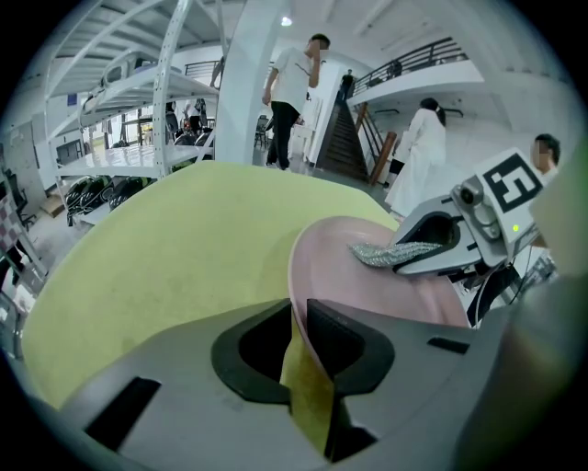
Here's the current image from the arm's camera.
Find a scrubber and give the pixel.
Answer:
397,252
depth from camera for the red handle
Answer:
red handle not found
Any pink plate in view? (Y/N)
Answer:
Y
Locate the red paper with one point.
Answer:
not in frame
